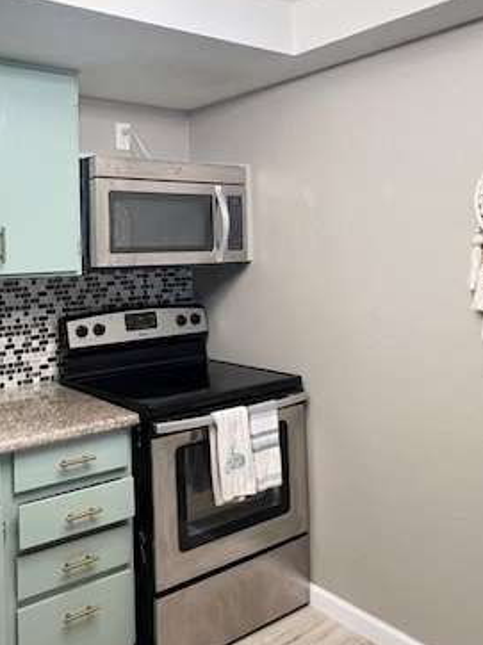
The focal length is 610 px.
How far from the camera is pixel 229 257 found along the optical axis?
2783 mm

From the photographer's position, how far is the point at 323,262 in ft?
8.63

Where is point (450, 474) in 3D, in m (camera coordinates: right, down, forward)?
(0.67, 0.50, 2.36)

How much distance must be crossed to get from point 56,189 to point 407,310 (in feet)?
4.47

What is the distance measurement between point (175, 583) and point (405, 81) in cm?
197

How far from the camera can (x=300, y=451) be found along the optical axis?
273 centimetres

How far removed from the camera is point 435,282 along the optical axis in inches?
90.7

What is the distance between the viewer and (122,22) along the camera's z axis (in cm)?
180

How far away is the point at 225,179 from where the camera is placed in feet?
8.96

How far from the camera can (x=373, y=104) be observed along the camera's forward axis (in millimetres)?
2389

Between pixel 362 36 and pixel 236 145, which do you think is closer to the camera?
pixel 362 36

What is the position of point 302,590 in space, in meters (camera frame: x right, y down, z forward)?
(0.20, 1.08, 2.77)

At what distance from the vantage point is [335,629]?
2.67 m

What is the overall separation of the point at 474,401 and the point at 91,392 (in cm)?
136

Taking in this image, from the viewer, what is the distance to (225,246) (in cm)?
275

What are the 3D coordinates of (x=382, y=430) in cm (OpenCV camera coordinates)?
(49, 38, 252)

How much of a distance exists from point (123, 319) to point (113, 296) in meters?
0.15

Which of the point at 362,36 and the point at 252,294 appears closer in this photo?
the point at 362,36

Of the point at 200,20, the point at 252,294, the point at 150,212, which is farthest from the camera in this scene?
the point at 252,294

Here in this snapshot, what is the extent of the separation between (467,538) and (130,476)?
1142 millimetres

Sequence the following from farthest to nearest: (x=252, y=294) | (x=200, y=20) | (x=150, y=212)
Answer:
(x=252, y=294) > (x=150, y=212) > (x=200, y=20)
